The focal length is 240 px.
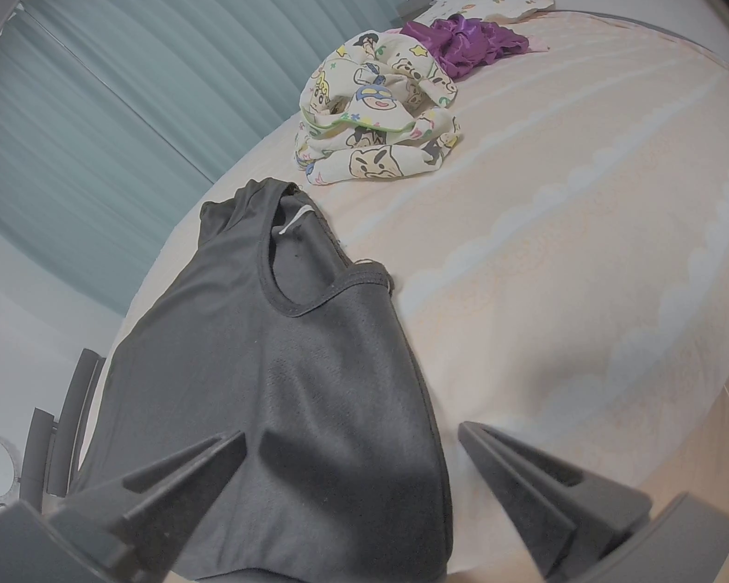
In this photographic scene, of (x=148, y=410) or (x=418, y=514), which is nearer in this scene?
(x=418, y=514)

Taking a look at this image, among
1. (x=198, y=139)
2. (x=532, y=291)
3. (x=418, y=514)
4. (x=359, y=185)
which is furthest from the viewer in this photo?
(x=198, y=139)

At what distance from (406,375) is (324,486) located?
55 mm

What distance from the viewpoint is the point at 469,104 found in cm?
20.7

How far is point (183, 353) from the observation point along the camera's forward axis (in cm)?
19.9

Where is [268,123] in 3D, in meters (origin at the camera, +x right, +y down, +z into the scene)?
(-0.568, -1.045, 1.248)

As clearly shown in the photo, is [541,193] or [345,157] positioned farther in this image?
[345,157]

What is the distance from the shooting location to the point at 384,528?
57 millimetres

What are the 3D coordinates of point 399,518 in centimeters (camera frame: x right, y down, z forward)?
(1.3, 7.3, 5.8)

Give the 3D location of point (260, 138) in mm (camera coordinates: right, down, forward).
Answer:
(-630, -972, 1290)

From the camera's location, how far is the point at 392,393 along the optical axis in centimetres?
8.5

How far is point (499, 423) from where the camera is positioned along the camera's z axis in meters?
0.067

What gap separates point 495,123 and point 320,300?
0.654ft

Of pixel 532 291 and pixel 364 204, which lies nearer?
pixel 532 291

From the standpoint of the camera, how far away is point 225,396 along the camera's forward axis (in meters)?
0.131

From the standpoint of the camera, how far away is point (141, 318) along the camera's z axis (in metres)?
0.366

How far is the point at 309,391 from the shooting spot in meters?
0.103

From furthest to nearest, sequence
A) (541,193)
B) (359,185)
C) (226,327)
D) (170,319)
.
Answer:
(170,319)
(359,185)
(226,327)
(541,193)

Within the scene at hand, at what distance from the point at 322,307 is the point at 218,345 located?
111 mm

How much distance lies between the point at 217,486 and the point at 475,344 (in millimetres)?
109

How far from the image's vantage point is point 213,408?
0.132m

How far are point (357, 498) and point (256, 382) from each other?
84 mm

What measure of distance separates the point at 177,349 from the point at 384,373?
25.0cm
